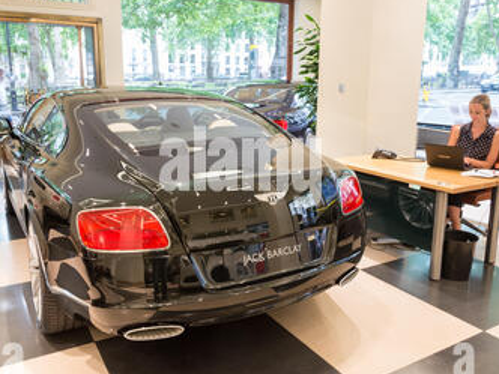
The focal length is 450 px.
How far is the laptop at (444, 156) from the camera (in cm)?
287.3
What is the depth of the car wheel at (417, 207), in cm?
286.5
